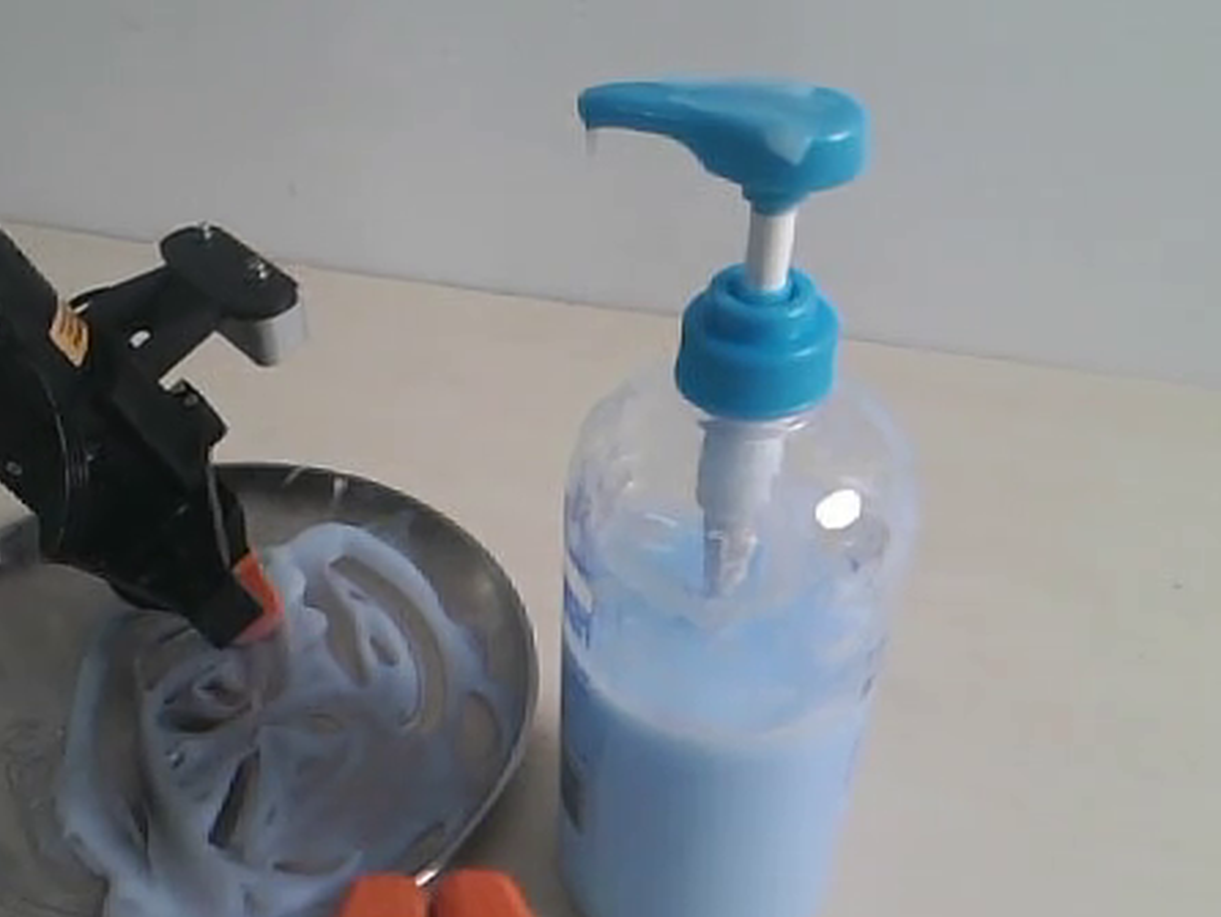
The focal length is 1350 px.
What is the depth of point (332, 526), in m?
0.580
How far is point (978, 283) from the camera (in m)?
0.618
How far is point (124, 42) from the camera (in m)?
0.690
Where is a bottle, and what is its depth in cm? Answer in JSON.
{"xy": [740, 485], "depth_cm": 31.7}
